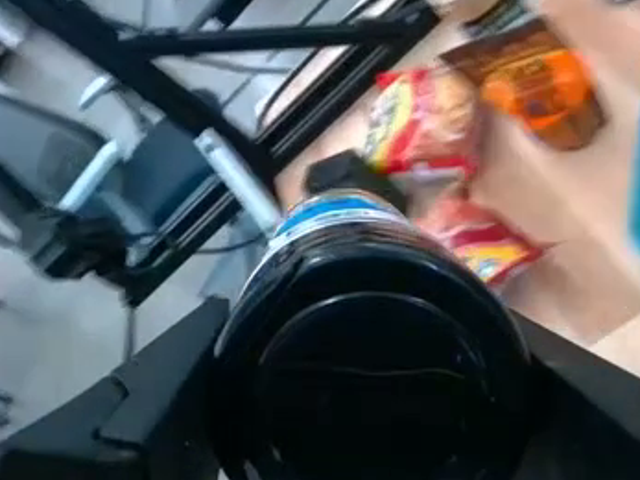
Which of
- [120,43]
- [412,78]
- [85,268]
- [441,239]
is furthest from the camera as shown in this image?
[85,268]

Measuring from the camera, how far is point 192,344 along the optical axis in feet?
0.278

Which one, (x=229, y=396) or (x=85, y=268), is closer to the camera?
(x=229, y=396)

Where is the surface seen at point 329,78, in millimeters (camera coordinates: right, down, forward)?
(11, -192, 709)

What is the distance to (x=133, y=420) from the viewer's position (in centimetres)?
6.4

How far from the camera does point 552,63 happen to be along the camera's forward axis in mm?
401

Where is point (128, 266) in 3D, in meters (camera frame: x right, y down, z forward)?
(-0.257, 0.036, 0.794)

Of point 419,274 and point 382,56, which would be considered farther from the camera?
point 382,56

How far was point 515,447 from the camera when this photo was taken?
0.082 m

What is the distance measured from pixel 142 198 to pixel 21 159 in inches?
13.97

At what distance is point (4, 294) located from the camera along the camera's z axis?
4.004m

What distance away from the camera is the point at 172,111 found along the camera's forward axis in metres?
0.645

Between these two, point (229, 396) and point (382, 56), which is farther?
point (382, 56)

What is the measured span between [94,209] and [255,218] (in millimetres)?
1072

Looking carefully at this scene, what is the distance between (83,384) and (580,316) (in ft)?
8.930

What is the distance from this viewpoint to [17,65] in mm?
4674

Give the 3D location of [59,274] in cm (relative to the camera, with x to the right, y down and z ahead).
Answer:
(-32.4, 4.3, 73.5)

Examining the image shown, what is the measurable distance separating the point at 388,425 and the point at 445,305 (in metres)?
0.018

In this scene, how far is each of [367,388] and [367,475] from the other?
13 millimetres

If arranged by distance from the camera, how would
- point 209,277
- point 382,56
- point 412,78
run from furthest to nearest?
point 209,277 > point 382,56 > point 412,78

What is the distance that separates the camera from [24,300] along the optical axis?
3806 millimetres

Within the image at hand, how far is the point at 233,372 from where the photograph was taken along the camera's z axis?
0.080m

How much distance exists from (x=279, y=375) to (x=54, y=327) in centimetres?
359.1
